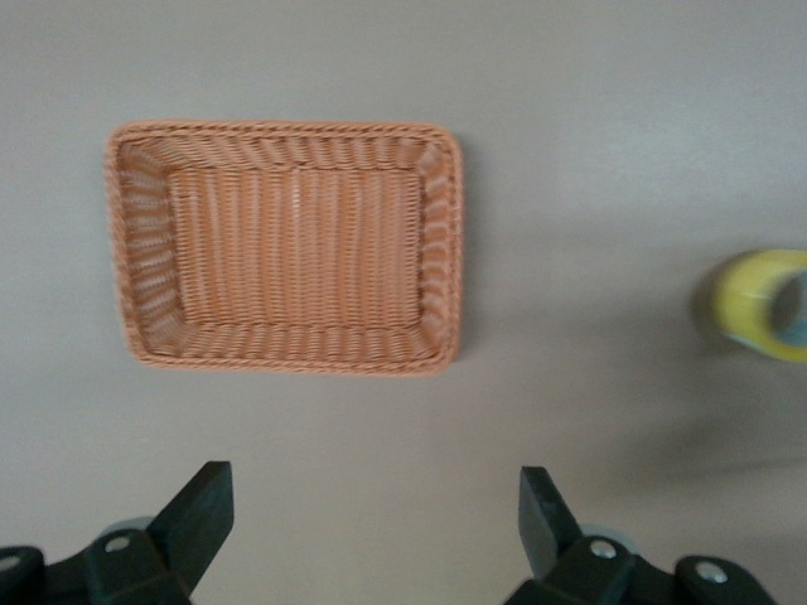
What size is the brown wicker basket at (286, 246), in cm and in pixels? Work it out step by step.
Physical size ≈ 34.8 cm
Edges: (114, 245), (461, 249)
Apparent size = sqrt((461 - 114)^2 + (249 - 245)^2) = 347 px
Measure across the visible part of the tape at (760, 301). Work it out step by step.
Physical size ≈ 10.4 cm
Edges: (759, 252), (759, 351)
Apparent size = 351 - 252 = 99 px
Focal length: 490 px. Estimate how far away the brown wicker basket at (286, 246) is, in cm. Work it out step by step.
Depth = focal length * physical size / apparent size = 490 * 34.8 / 347 = 49.1 cm
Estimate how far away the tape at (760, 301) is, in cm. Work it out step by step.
Depth = focal length * physical size / apparent size = 490 * 10.4 / 99 = 51.5 cm
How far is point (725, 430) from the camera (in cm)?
56.6
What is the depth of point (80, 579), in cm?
10.0
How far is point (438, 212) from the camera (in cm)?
49.7
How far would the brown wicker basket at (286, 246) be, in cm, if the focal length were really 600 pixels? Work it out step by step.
Depth = focal length * physical size / apparent size = 600 * 34.8 / 347 = 60.2 cm
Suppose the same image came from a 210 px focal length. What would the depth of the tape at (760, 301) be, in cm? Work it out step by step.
Depth = focal length * physical size / apparent size = 210 * 10.4 / 99 = 22.1 cm
